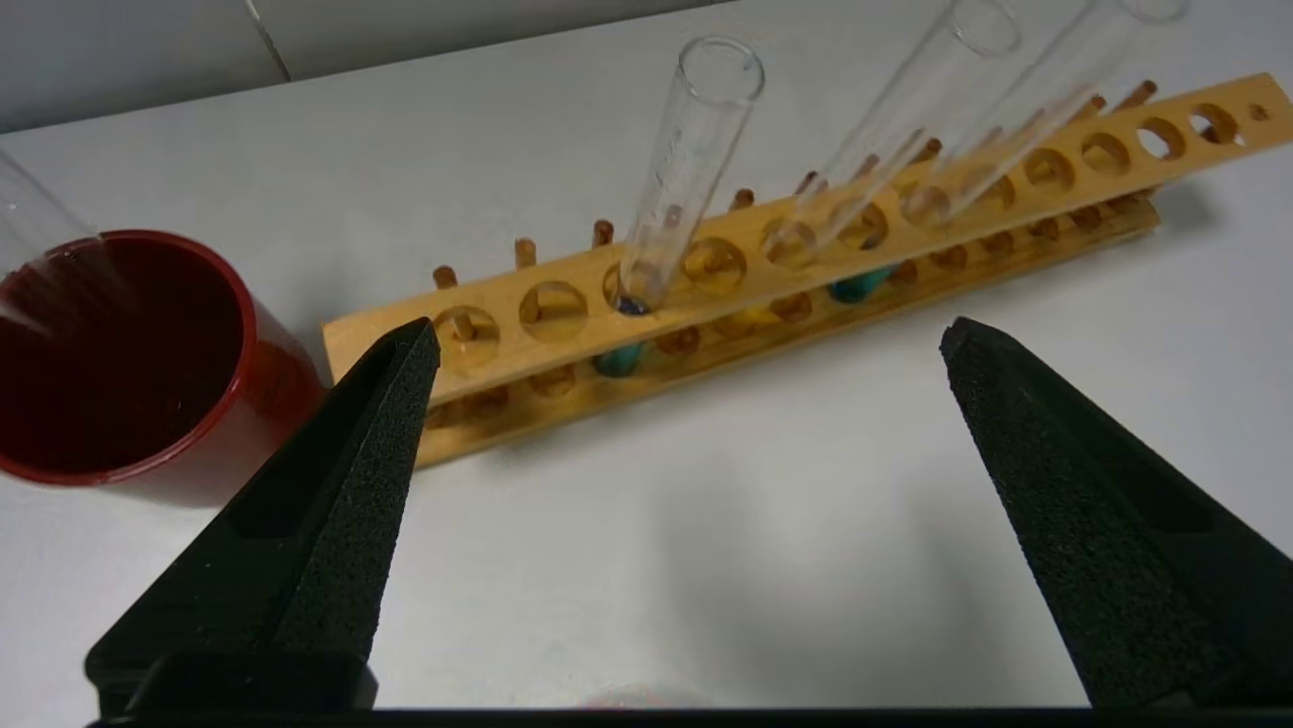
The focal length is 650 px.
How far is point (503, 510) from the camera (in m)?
0.276
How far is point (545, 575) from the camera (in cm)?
26.9
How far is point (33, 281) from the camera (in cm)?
19.7
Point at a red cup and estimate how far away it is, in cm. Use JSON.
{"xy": [159, 382], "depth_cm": 23.8}
